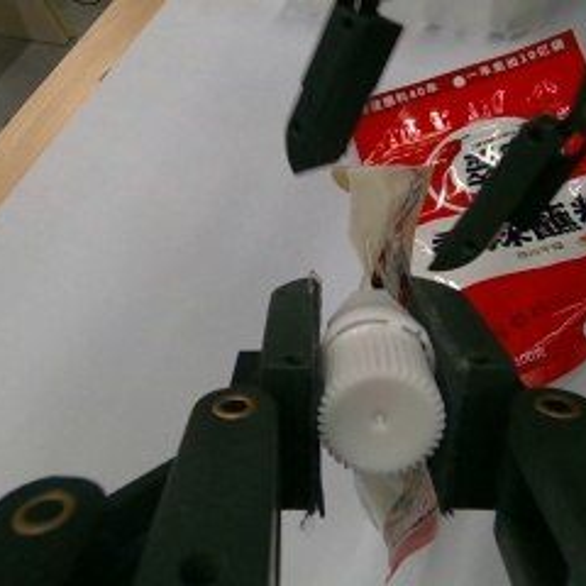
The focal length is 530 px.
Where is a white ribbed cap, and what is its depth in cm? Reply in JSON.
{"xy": [382, 411], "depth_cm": 8.0}
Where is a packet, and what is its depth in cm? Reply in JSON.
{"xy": [582, 282], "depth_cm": 26.9}
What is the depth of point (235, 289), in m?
0.33
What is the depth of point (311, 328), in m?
0.09
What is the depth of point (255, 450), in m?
0.07
